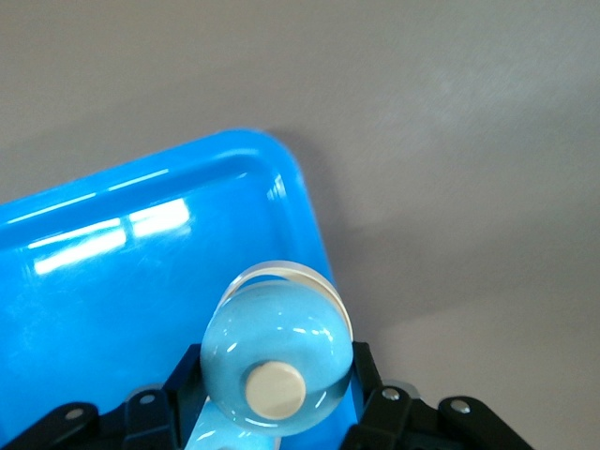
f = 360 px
(1) depth of the shallow bright-blue plastic tray at (113, 282)
Solution: ~24.7 cm
(2) For pixel (469, 358) and pixel (259, 382), which is farther from the camera?
Solution: pixel (469, 358)
(3) Need depth of pixel (191, 180) from the camera.
Solution: ~22.0 cm
(4) Give me the range from the camera to the cream button at (276, 392).
Solution: ~11.5 cm
(5) Does pixel (124, 428) sit beyond the 14 cm mark from the camera? (yes/no)
Solution: no
(6) How far off is pixel (229, 271) from whoever took this picture?
Solution: ~23.9 cm
